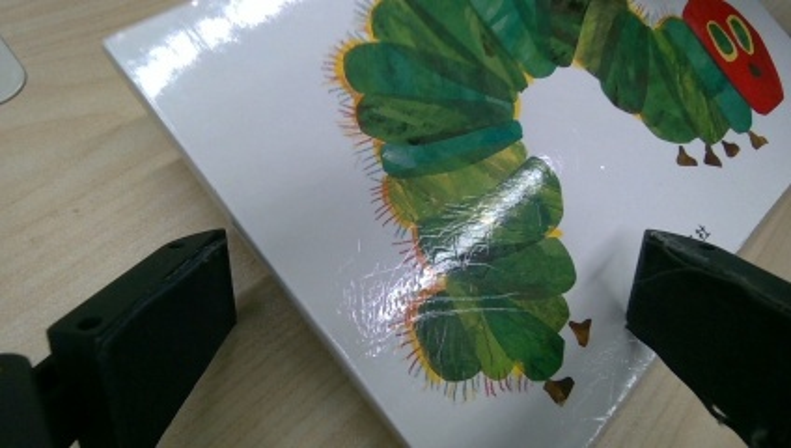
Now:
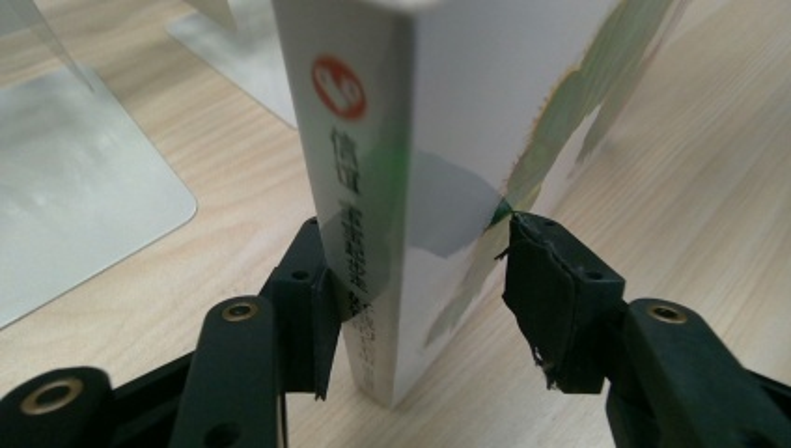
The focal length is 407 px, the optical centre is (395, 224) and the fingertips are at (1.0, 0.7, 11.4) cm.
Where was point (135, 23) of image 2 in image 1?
out of view
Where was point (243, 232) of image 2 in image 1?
[97, 127]
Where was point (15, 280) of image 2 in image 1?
out of view
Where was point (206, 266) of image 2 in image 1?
[33, 170]
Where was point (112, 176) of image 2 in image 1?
out of view
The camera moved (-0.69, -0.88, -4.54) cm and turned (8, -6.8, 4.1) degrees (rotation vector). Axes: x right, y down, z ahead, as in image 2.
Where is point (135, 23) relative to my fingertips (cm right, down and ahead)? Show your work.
Same point in image 1: out of view, so can't triangulate
Estimated depth ≈ 25.4 cm
Right of the camera ≈ -16.5 cm
Down from the camera ≈ -12.7 cm
Offset = (right, down, depth) - fingertips = (-16.5, -12.7, 25.4) - (1.0, 0.7, 11.4) = (-17.5, -13.4, 14.0) cm
Between the fingers? no
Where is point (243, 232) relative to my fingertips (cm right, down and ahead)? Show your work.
Same point in image 1: (97, 127)
Lens distortion: small
Without the rotation = (97, 127) rotated by (-8, 6.8, -4.1) degrees = (167, 208)
Parallax in x = 167 - 243 = -76 px
Pixels from centre = 167 - 395 = -228 px
Depth = (focal length × move right - pixels from centre × move ahead) / parallax = (407 × (-0.69) - (-228) × (-4.54)) / (-76) = (-280.83 - 1035.12) / (-76) = -1315.95 / (-76) = 17.3 cm
Right of the camera = (x - centre x) × depth / focal length = (243 - 395) × 17.3 / 407 = -6.5 cm
Down from the camera = (y - centre y) × depth / focal length = (232 - 224) × 17.3 / 407 = 0.3 cm
Offset = (right, down, depth) - fingertips = (-6.5, 0.3, 17.3) - (1.0, 0.7, 11.4) = (-7.5, -0.4, 5.9) cm
Between the fingers? no
